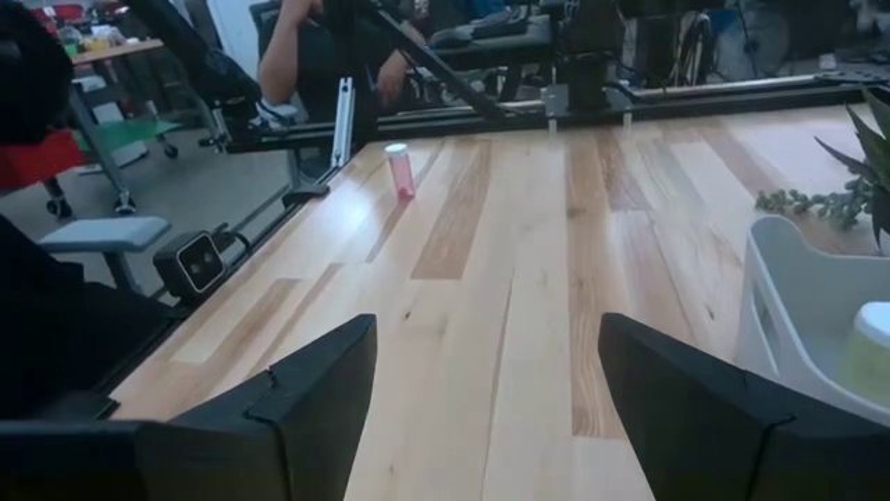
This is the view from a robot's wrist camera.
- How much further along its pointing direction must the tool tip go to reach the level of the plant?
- 27.0 cm.
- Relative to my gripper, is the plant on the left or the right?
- Right.
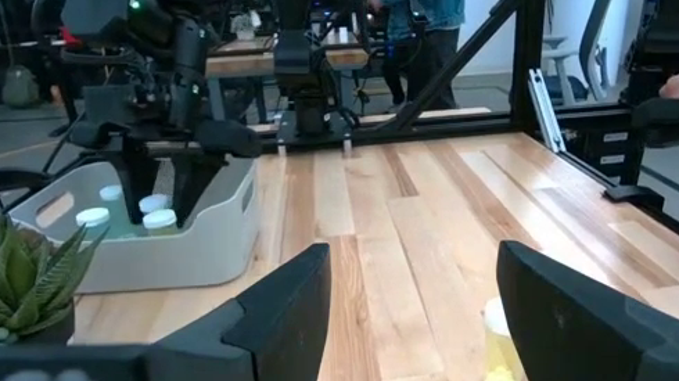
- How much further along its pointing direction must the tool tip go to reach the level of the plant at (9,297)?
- 13.8 cm.
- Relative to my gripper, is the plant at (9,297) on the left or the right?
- Left.
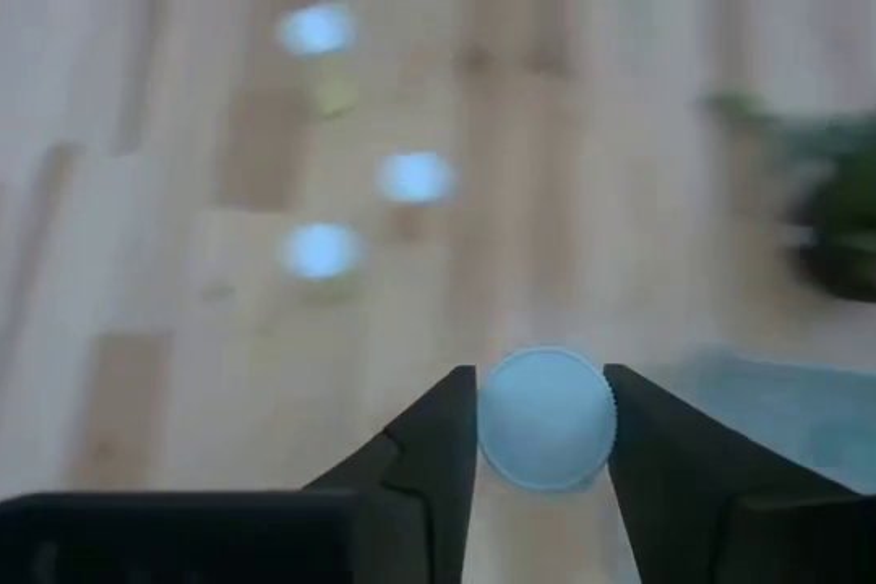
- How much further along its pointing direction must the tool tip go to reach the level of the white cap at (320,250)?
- 13.7 cm.
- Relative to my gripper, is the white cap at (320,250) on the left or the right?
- Left.
